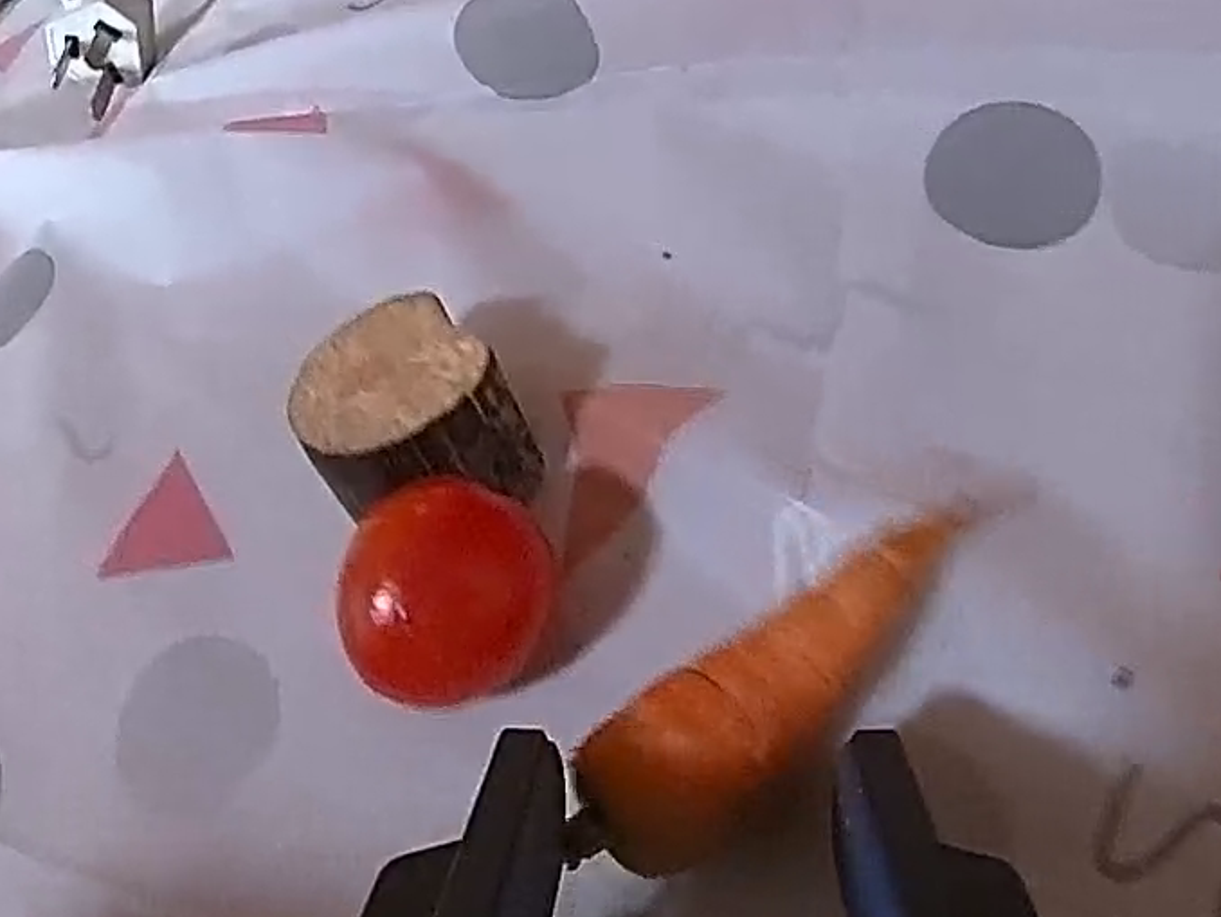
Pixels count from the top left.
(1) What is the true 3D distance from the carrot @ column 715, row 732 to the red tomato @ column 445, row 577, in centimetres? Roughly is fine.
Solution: The carrot @ column 715, row 732 and the red tomato @ column 445, row 577 sit about 4 cm from each other.
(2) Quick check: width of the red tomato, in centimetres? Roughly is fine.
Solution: The red tomato measures 3 cm across.
